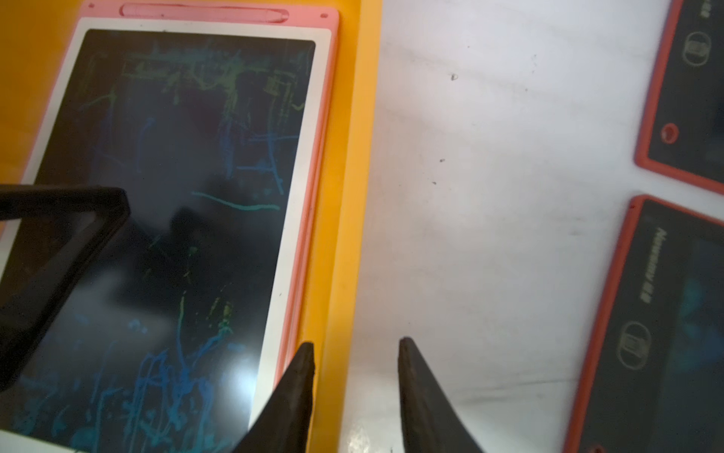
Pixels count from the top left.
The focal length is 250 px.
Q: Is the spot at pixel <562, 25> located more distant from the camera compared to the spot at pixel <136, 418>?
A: Yes.
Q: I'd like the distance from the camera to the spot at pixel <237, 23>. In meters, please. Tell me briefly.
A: The depth is 0.151 m.
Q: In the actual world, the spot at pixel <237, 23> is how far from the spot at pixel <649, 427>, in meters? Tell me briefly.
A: Estimated: 0.289 m.
